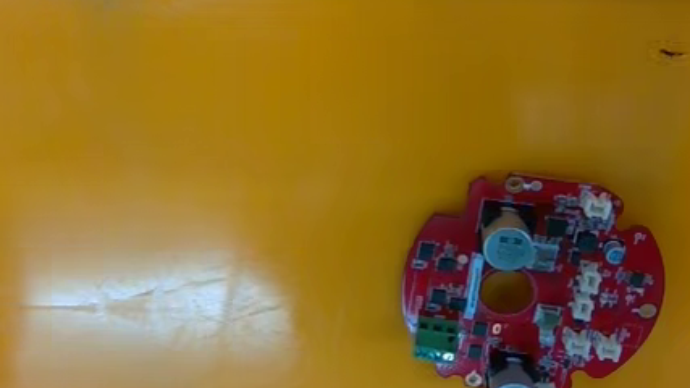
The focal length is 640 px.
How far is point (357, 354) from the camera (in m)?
0.243
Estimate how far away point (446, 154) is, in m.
0.211
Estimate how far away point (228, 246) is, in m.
0.220
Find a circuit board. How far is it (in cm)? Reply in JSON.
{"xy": [580, 290], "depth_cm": 21.6}
